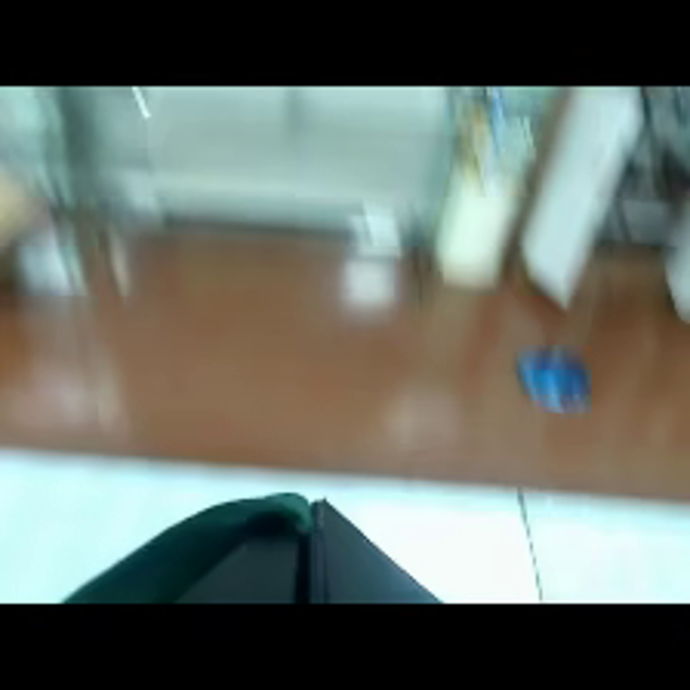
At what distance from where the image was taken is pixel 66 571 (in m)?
0.788

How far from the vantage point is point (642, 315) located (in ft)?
3.731

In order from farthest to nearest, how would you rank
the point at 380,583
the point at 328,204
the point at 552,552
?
the point at 328,204
the point at 552,552
the point at 380,583

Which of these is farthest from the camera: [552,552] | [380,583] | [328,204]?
[328,204]

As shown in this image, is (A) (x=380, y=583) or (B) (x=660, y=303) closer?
(A) (x=380, y=583)

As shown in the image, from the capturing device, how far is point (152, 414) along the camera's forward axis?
95.3 centimetres

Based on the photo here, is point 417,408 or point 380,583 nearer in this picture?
point 380,583

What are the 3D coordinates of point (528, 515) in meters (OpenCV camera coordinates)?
(0.282, 0.163, 0.870)

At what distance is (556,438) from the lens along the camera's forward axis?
94.4 cm

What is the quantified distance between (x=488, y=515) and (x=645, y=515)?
7.78 inches

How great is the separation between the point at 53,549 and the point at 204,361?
1.125 ft

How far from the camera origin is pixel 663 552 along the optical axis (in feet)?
2.760

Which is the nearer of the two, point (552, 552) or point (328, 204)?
point (552, 552)

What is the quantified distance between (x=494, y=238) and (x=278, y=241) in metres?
0.388

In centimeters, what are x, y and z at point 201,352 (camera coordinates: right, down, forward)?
(-14.4, -4.5, 104.1)

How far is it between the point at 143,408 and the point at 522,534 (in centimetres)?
51.4

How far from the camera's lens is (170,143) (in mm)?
1090

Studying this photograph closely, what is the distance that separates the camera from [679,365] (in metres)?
1.050

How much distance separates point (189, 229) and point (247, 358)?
37.3 centimetres

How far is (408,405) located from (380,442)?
0.262ft

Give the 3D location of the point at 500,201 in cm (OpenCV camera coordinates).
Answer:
(29.2, -26.4, 102.7)

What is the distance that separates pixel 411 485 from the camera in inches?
35.08

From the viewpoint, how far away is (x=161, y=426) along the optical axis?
94.0cm
